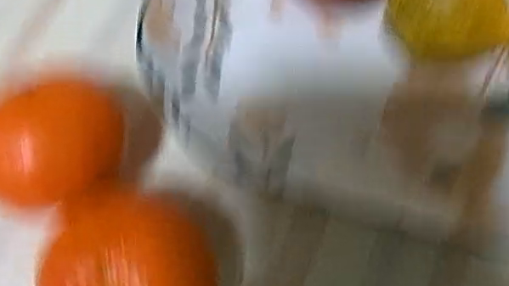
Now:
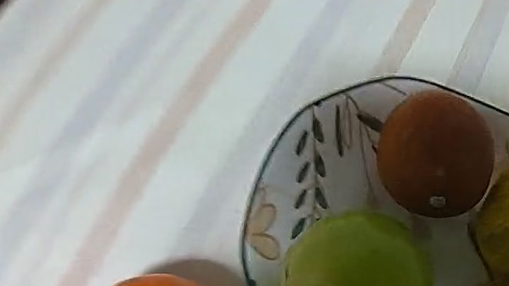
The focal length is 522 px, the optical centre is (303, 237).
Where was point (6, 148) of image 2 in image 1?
out of view
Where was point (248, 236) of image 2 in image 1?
[146, 22]
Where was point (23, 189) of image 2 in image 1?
out of view
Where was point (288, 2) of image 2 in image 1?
out of view
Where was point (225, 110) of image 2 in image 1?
out of view
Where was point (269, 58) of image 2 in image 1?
out of view
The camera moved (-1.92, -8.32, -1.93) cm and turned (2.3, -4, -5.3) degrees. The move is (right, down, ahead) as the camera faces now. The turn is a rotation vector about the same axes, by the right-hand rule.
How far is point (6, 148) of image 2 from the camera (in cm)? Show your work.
Same point in image 1: out of view, so can't triangulate
Depth by eye: about 24.5 cm
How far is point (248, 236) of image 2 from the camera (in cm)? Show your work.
Same point in image 1: (146, 22)
Lens distortion: too large to triangulate
Depth by eye: about 21.9 cm
